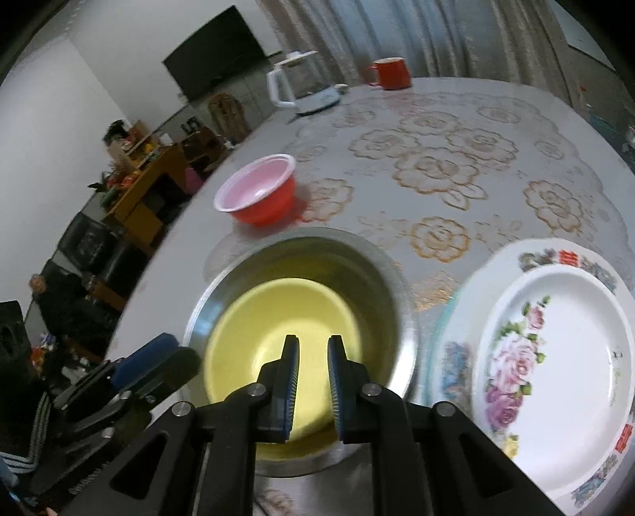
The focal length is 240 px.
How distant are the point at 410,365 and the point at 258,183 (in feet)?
1.046

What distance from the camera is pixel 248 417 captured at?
0.209 ft

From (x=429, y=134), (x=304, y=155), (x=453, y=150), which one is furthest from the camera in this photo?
(x=304, y=155)

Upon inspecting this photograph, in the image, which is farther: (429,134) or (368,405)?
(429,134)

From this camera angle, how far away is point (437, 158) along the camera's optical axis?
0.864ft

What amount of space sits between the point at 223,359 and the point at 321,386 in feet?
0.255

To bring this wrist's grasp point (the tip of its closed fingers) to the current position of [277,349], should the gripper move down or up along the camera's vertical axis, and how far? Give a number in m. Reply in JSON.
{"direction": "down", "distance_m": 0.021}

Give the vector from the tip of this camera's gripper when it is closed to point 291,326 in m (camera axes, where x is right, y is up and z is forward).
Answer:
(-0.018, -0.003, 0.062)

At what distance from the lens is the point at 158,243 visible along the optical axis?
2.396m

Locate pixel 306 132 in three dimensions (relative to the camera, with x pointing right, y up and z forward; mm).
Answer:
(-13, 310, 460)

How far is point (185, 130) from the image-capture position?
6.915 ft

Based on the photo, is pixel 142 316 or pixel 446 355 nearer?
pixel 446 355

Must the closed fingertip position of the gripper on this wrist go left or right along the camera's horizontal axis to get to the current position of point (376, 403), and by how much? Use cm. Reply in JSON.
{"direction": "right", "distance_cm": 2.0}

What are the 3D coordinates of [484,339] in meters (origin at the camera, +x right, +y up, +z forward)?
(0.095, -0.035, 0.107)

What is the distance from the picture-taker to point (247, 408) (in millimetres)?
67

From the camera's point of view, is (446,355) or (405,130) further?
(405,130)

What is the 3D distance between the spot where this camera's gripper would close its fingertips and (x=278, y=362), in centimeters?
3.4

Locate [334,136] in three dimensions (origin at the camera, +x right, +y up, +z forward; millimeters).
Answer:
(40, 260, 399)

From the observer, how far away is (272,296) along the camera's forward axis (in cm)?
18.4

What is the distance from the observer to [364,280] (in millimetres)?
161

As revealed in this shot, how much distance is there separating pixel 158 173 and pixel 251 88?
1.438 meters

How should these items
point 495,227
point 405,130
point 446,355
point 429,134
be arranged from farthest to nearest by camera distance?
point 405,130 → point 429,134 → point 495,227 → point 446,355

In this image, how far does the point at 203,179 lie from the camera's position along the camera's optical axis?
2.367 metres

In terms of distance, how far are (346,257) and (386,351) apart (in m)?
0.073

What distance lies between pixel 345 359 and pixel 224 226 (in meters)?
0.319

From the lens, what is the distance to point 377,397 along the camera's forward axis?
73 millimetres

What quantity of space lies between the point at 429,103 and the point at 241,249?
47.6 cm
